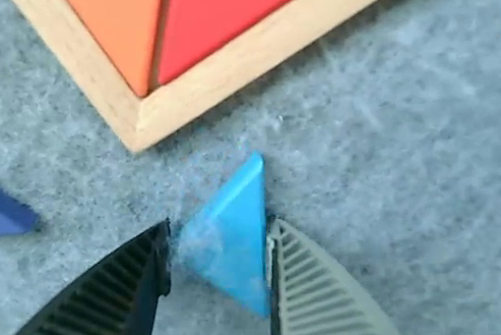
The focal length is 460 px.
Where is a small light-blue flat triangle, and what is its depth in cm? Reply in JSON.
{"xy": [227, 247], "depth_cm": 11.2}
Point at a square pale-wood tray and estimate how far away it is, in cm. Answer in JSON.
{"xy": [211, 74], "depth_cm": 9.8}
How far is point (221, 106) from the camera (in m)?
0.110
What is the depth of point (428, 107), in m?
0.106
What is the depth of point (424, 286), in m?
0.125
